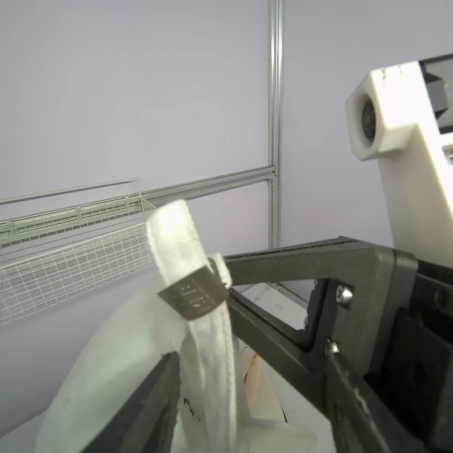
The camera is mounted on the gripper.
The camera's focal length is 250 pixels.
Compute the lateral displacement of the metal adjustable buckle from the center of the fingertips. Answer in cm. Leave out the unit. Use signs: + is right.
-2.2
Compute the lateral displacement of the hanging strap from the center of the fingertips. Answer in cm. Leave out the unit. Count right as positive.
-1.5
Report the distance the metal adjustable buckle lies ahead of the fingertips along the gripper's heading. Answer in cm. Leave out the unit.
0.7
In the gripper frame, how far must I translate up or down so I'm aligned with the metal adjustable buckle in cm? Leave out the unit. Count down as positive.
-2.4
